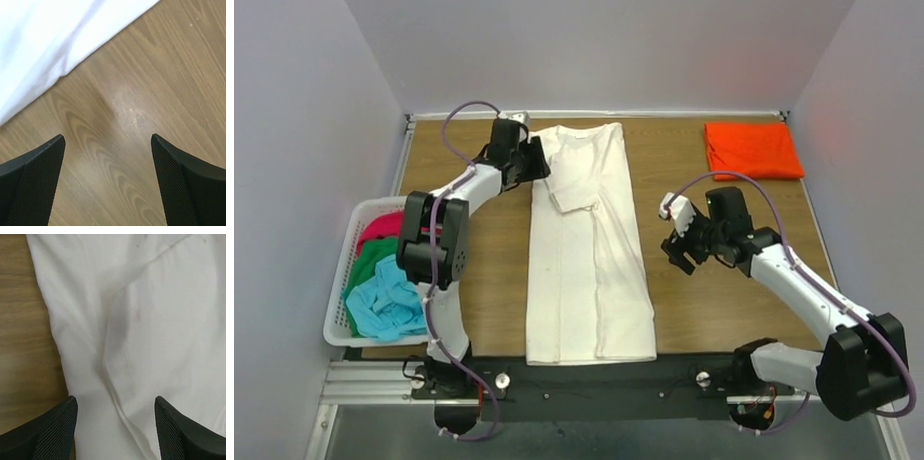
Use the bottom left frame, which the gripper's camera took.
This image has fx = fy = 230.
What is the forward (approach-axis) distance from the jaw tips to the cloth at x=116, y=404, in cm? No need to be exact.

3 cm

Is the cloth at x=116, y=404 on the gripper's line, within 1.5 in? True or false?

False

